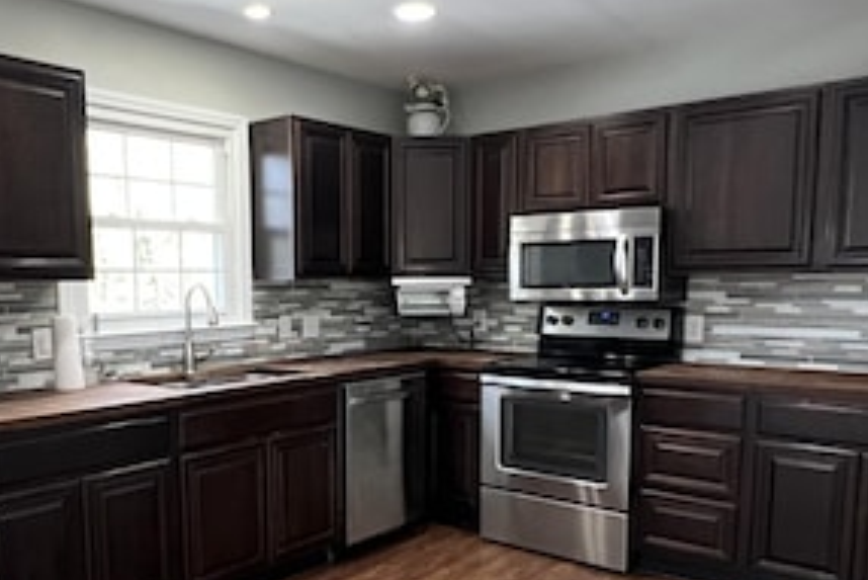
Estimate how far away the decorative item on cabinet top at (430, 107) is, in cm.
466.4
